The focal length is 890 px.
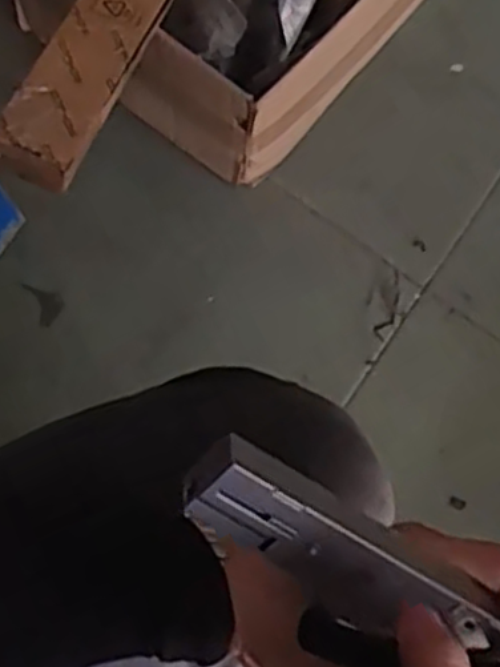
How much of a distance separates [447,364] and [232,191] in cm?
26.2

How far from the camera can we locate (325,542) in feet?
1.221

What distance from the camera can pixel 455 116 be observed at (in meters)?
0.893

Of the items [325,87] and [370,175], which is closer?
[325,87]

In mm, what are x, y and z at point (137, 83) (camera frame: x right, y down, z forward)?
(-100, -222, 765)

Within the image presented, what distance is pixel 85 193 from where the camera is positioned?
33.73 inches

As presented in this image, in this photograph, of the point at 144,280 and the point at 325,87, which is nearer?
the point at 325,87

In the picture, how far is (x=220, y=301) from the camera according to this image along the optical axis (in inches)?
34.26

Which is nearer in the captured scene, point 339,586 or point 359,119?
point 339,586

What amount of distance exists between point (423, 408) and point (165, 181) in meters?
0.325

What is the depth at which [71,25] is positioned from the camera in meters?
0.631

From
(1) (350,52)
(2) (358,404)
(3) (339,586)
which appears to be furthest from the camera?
(2) (358,404)

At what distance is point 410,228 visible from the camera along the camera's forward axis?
87.0 centimetres

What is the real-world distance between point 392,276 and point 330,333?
0.270ft

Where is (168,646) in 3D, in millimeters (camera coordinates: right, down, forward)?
(-37, 137, 430)

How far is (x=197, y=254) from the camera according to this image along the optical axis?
0.870 meters

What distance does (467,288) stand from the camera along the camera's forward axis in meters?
0.863

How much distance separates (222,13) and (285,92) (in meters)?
0.082

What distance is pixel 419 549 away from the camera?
1.388ft

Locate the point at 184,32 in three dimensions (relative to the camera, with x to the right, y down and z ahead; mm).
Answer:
(-55, -251, 715)

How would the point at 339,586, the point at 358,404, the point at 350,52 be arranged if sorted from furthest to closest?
the point at 358,404
the point at 350,52
the point at 339,586

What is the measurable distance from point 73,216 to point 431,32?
0.417 metres

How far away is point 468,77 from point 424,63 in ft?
0.158
